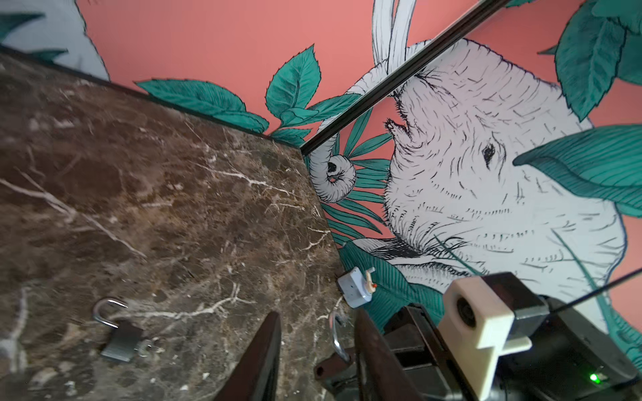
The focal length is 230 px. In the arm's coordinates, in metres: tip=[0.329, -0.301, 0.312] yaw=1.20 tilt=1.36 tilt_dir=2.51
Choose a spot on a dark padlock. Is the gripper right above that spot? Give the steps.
Dark padlock: at (121, 348)
Going straight down, the gripper lands at: (81, 388)
Offset right in the picture ≈ 0.014 m
Offset up in the picture ≈ 0.032 m
Picture right, in the arm's axes = (cos(yaw), sin(yaw)) = (cos(1.20), sin(1.20)) = (0.362, 0.932)
Picture up, in the arm's axes = (-sin(yaw), cos(yaw)) = (-0.932, 0.362)
Move = offset right × picture right + offset up × picture up = 0.014 × (0.362, 0.932) + 0.032 × (-0.932, 0.362) = (-0.025, 0.025) m
Goal = tip + move = (0.329, -0.301) + (-0.025, 0.025) = (0.304, -0.276) m
Distance to move = √((-0.025)² + 0.025²) = 0.035 m
Lined up (within 0.02 m)? 0.035 ≥ 0.02, so no
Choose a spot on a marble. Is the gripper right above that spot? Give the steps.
Marble: at (159, 209)
Going straight down, the gripper lands at: (81, 388)
Offset right in the picture ≈ -0.020 m (measured parallel to the ground, though from here the point appears right of the landing spot)
Offset up in the picture ≈ 0.207 m
Picture right, in the arm's axes = (cos(yaw), sin(yaw)) = (cos(1.20), sin(1.20)) = (0.362, 0.932)
Picture up, in the arm's axes = (-sin(yaw), cos(yaw)) = (-0.932, 0.362)
Move = offset right × picture right + offset up × picture up = -0.020 × (0.362, 0.932) + 0.207 × (-0.932, 0.362) = (-0.200, 0.056) m
Goal = tip + move = (0.329, -0.301) + (-0.200, 0.056) = (0.129, -0.245) m
Distance to move = √((-0.200)² + 0.056²) = 0.208 m
Lined up (within 0.02 m)? 0.208 ≥ 0.02, so no
